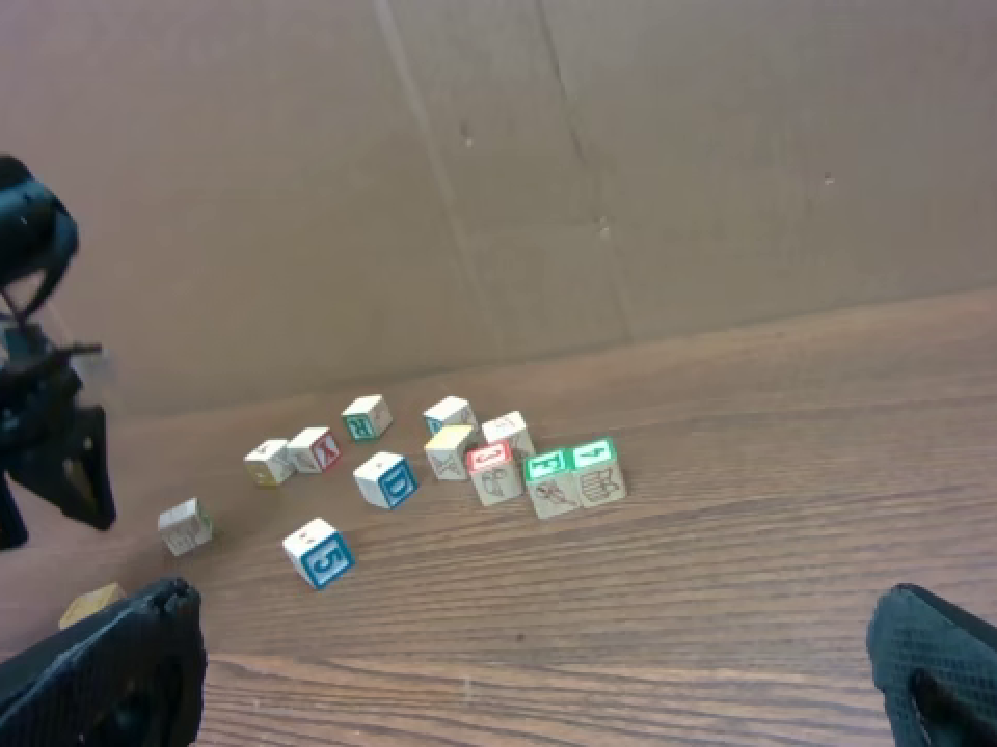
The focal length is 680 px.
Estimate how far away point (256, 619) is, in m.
0.43
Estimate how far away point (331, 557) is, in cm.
44.6
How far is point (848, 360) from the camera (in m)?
0.50
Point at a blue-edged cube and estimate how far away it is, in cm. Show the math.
Pixel: (316, 548)
Opposite edges: (301, 527), (336, 579)
Apparent span = sqrt((336 - 301)^2 + (579 - 527)^2) = 63 px
Physical span: about 4.2 cm
Depth = focal length * physical span / apparent span = 680 * 4.2 / 63 = 45.3 cm
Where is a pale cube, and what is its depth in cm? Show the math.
Pixel: (385, 478)
Opposite edges: (369, 458), (405, 501)
Apparent span = sqrt((405 - 369)^2 + (501 - 458)^2) = 56 px
Physical span: about 4.3 cm
Depth = focal length * physical span / apparent span = 680 * 4.3 / 56 = 52.2 cm
